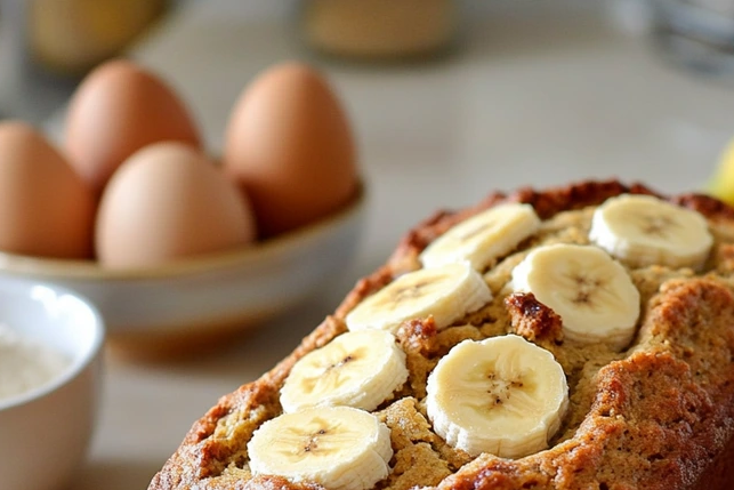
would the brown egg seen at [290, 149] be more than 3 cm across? yes
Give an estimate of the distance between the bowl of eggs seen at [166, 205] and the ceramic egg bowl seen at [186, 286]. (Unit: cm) 2.7 cm
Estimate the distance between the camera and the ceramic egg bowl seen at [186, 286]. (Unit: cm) 71.4 cm
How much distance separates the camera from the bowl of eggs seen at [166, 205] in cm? 71.3 cm
